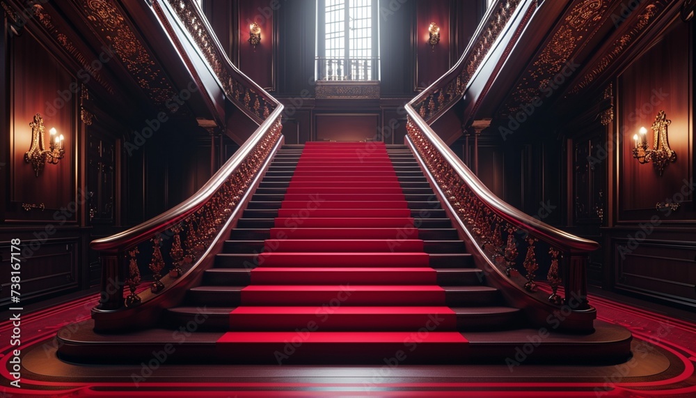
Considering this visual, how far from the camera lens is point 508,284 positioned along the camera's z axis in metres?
3.29

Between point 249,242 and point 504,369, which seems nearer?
point 504,369

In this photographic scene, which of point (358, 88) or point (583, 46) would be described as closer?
point (583, 46)

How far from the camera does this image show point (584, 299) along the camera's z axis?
2939 mm

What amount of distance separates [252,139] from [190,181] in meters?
3.39

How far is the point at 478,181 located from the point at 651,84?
2.63 meters

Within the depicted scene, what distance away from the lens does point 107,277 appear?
9.29ft

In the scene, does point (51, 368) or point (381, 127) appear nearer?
point (51, 368)

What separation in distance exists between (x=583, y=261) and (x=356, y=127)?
786cm

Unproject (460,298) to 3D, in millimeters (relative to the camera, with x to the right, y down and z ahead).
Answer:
(894, 792, 3326)

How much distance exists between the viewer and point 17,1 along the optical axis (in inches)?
166

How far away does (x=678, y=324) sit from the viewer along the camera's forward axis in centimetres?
375

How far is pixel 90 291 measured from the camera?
17.6 ft

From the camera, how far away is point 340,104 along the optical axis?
1034cm

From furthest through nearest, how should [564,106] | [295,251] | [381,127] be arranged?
1. [381,127]
2. [564,106]
3. [295,251]

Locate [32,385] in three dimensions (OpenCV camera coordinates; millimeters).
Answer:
(-1772, 1043, 2348)

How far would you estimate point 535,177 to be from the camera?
804cm

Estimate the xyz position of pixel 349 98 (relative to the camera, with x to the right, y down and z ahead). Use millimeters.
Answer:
(26, -2470, 10305)

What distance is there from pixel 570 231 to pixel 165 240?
7.13m

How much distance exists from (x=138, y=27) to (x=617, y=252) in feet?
21.8

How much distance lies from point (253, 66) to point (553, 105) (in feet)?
22.8

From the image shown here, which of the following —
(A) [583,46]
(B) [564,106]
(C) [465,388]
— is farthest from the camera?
(B) [564,106]

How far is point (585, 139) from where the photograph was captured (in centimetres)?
647
